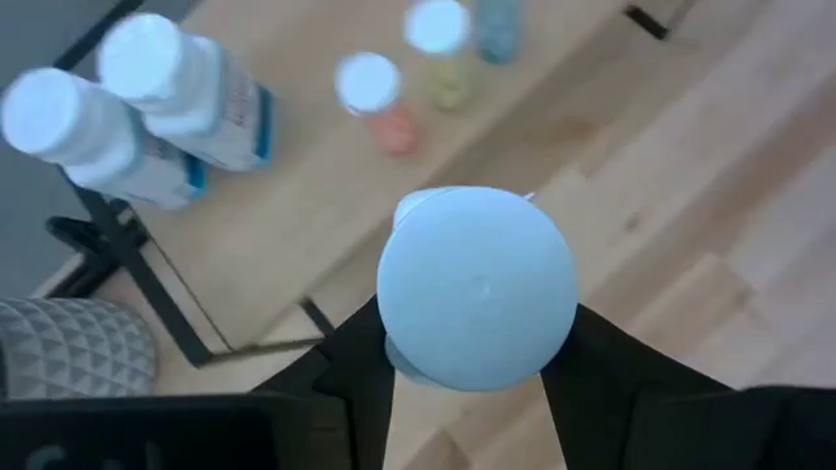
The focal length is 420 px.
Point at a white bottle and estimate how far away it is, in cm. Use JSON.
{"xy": [170, 71], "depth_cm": 17.3}
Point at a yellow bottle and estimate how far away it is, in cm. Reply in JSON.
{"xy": [431, 25], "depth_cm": 18.1}
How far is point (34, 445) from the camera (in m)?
0.037
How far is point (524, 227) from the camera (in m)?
0.078
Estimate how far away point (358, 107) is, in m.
0.179
